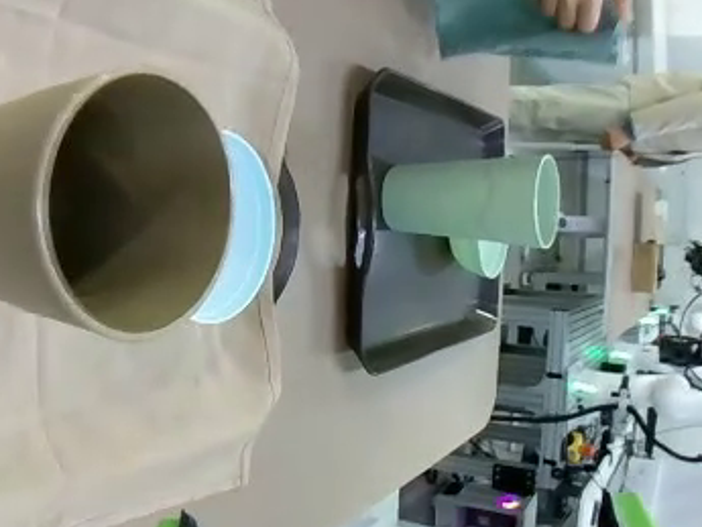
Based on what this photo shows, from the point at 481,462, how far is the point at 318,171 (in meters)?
2.01

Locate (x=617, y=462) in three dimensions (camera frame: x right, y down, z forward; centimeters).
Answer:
(101.4, 76.2, 261.7)

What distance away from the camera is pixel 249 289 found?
45.7cm

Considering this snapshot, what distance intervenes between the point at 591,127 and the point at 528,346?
0.89 meters

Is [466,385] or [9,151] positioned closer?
[9,151]

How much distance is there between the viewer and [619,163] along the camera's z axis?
230.9 cm

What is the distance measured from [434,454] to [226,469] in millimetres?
423

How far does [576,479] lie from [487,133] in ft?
6.01

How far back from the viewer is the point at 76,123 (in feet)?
0.89

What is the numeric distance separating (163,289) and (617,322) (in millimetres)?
2358

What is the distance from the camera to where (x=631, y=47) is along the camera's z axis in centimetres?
399.3

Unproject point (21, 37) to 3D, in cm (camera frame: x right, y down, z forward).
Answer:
(-17.3, -11.8, 34.8)

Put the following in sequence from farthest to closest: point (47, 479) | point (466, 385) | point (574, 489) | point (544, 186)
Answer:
1. point (574, 489)
2. point (466, 385)
3. point (544, 186)
4. point (47, 479)

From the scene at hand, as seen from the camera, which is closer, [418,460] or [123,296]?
[123,296]

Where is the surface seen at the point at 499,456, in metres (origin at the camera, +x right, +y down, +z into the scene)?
(0.505, 0.660, 2.421)

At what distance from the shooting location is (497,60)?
3.342 feet

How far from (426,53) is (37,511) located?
0.62 meters

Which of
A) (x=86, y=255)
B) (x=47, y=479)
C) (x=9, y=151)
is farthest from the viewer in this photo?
(x=47, y=479)

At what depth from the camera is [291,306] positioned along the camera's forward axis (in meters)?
0.61

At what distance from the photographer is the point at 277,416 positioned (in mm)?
597

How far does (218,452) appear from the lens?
1.741 feet

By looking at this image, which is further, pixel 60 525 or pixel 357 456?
pixel 357 456

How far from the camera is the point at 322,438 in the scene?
0.66m
